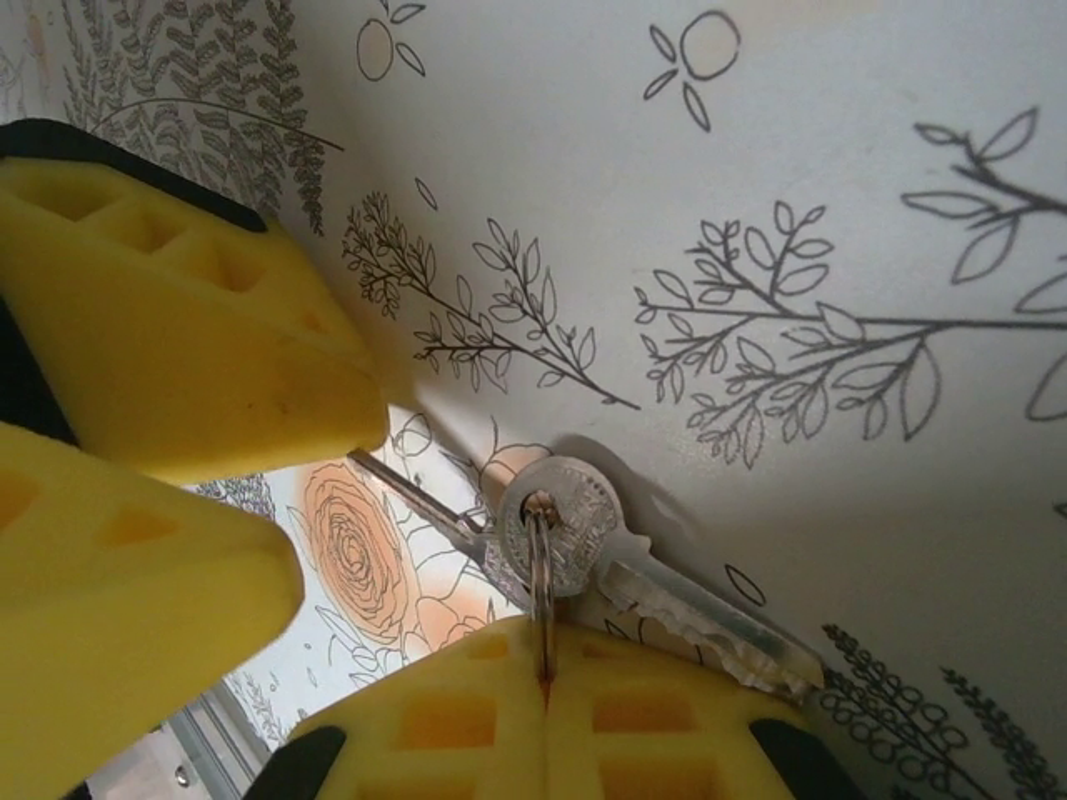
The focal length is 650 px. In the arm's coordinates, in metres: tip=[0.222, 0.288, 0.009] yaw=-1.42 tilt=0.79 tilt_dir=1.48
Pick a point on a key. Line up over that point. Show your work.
Key: pixel (579, 520)
Where the gripper would land: (549, 645)
Error right in the image ≈ 0.008 m
Error up in the image ≈ 0.023 m
Image right, in the arm's axes = (cos(yaw), sin(yaw)) = (cos(-1.42), sin(-1.42)) = (0.150, -0.989)
Image up, in the arm's axes = (-sin(yaw), cos(yaw)) = (0.989, 0.150)
Move = error right × image right + error up × image up = 0.008 × (0.150, -0.989) + 0.023 × (0.989, 0.150) = (0.024, -0.004) m
New position = tip + move = (0.222, 0.288) + (0.024, -0.004) = (0.246, 0.284) m
Distance to move = √(0.024² + (-0.004)²) = 0.024 m
Lined up already (within 0.02 m)? 0.024 ≥ 0.02, so no
